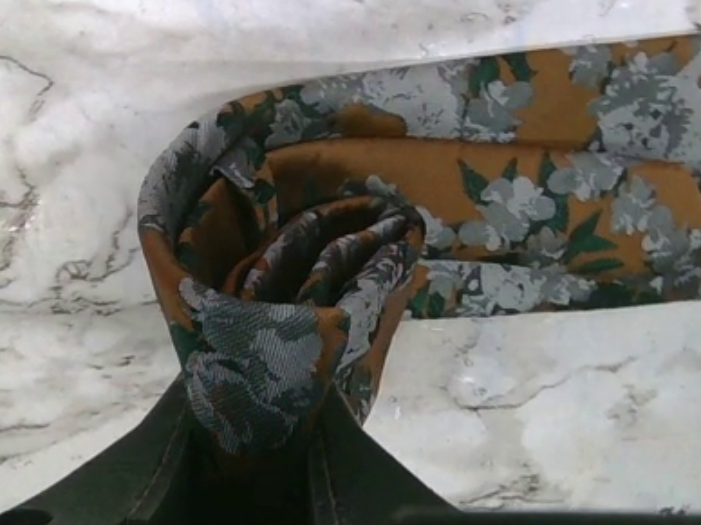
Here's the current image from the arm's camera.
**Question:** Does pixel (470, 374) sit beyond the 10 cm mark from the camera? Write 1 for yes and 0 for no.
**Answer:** 1

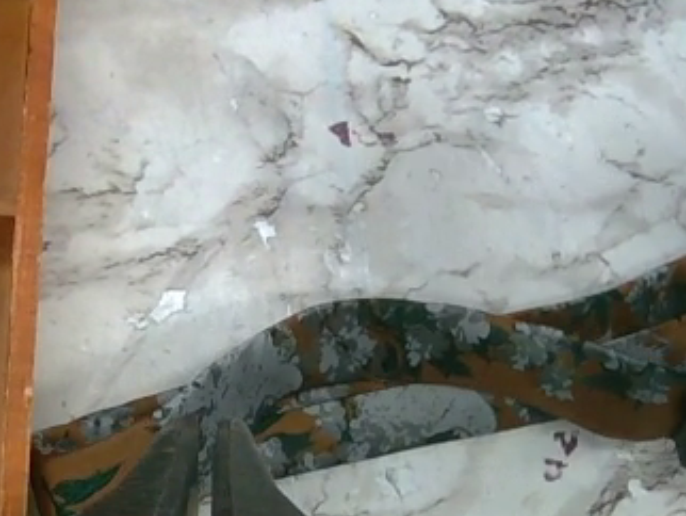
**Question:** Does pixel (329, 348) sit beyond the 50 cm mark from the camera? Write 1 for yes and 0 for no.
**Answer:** 0

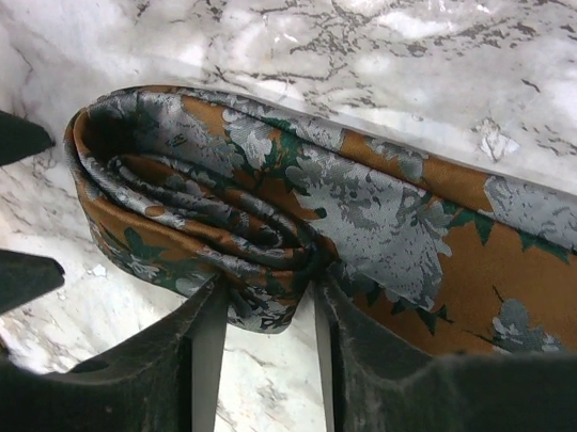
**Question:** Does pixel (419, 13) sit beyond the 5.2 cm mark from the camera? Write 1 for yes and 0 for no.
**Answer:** 1

